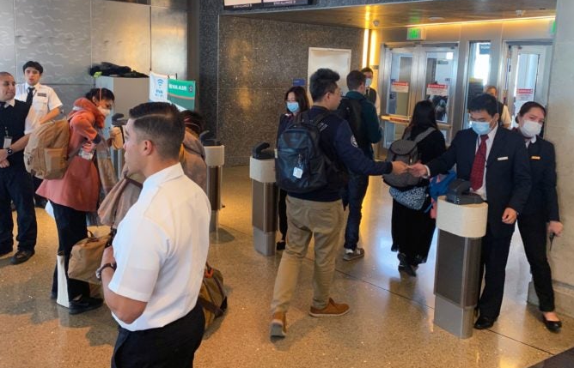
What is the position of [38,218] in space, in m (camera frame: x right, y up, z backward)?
(-2.78, -0.38, -6.46)

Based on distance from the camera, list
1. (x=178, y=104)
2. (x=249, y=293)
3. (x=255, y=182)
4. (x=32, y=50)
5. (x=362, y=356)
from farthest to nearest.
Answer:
(x=32, y=50), (x=178, y=104), (x=255, y=182), (x=249, y=293), (x=362, y=356)

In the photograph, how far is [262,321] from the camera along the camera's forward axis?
158 inches

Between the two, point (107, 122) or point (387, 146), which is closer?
point (107, 122)

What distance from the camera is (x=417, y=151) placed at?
4.50 meters

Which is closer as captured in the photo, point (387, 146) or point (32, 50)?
point (32, 50)

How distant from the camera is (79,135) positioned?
3913 millimetres

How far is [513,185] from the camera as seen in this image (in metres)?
3.78

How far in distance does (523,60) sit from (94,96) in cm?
714

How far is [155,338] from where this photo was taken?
1877mm

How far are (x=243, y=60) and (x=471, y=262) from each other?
263 inches

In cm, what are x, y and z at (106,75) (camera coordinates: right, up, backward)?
(-264, 159, -839)

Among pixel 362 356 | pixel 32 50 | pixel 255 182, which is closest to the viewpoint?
pixel 362 356

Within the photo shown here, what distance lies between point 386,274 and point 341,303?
0.81 m

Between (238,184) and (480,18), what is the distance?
4.45 m

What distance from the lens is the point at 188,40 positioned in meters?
9.69

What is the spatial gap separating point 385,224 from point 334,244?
9.74 feet

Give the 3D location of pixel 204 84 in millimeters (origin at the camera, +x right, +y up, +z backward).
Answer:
(-1386, 1666, -9609)

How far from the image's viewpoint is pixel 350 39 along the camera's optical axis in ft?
35.7

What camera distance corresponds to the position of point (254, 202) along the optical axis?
5474 mm

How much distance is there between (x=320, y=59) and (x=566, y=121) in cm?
682

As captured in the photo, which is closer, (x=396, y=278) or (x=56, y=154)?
(x=56, y=154)

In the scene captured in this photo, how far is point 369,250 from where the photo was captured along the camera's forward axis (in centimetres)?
567
